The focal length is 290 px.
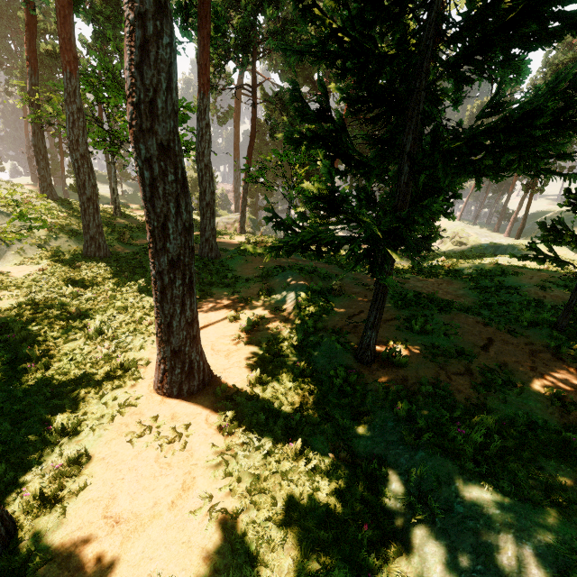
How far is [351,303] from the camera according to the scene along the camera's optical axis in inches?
487

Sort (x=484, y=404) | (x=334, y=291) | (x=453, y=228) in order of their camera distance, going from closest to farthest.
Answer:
(x=484, y=404) → (x=334, y=291) → (x=453, y=228)

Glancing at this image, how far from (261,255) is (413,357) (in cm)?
1208

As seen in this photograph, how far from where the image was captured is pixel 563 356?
8281 millimetres

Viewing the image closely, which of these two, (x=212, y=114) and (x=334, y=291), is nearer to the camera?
(x=334, y=291)

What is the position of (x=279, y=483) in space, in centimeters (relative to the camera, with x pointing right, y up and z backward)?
(-17, -343, -507)

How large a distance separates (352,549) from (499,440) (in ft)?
10.1

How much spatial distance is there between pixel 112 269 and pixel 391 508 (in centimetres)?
1607

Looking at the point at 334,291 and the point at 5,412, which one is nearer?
the point at 5,412

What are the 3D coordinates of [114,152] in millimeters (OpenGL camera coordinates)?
(-12576, 9781, -20797)

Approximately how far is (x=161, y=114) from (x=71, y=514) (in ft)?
22.4

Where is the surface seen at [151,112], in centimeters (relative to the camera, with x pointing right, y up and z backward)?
(-237, 306, -501)

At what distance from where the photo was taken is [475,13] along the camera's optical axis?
4.81m

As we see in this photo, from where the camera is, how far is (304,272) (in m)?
14.3

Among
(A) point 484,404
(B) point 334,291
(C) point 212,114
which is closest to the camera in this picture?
(A) point 484,404

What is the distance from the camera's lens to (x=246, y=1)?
23.0 metres

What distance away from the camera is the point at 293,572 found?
155 inches

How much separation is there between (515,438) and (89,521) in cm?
749

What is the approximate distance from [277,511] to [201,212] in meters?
16.1

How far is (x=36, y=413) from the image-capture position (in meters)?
6.36

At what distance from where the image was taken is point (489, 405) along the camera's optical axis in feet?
20.7

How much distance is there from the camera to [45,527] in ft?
14.4

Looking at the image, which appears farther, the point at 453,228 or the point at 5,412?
the point at 453,228
